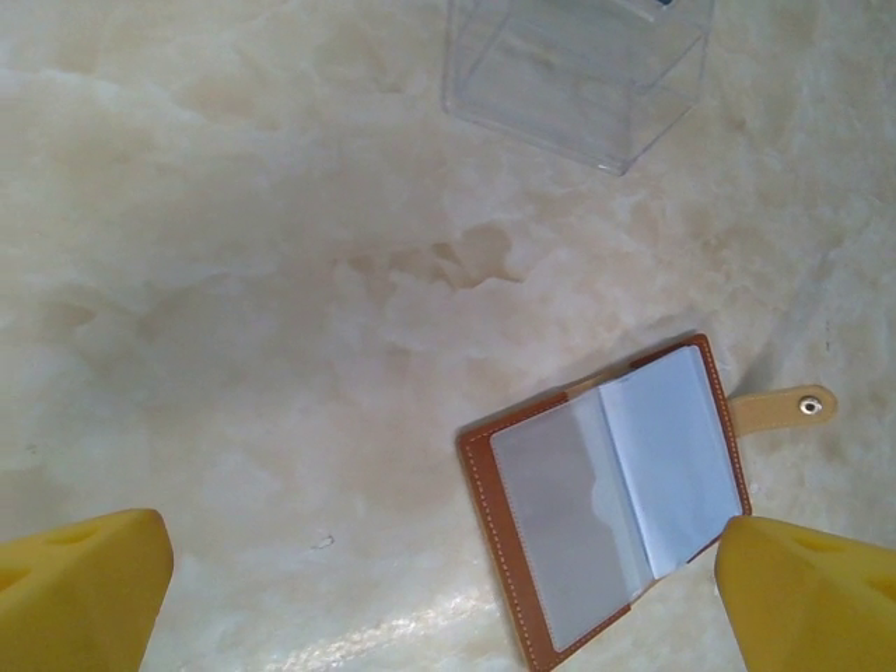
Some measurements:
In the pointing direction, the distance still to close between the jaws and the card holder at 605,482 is 0.13 metres.
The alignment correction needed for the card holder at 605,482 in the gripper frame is 0.07 metres right and 0.09 metres down.
